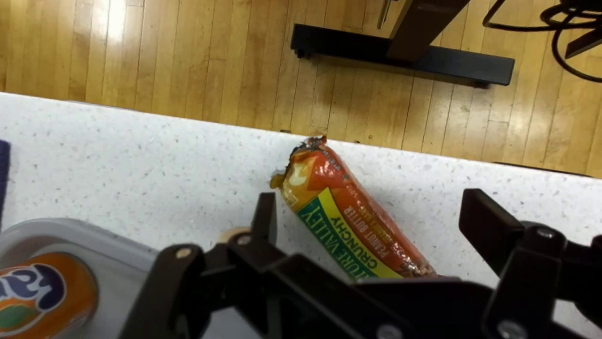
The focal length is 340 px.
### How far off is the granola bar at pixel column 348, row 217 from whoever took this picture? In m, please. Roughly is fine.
Estimated at 0.20 m.

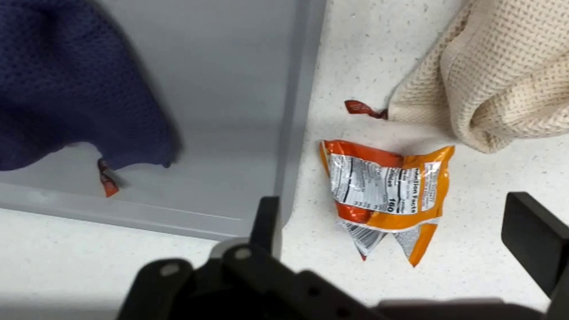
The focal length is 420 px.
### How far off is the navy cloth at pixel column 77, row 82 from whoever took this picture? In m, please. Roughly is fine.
Estimated at 0.31 m.

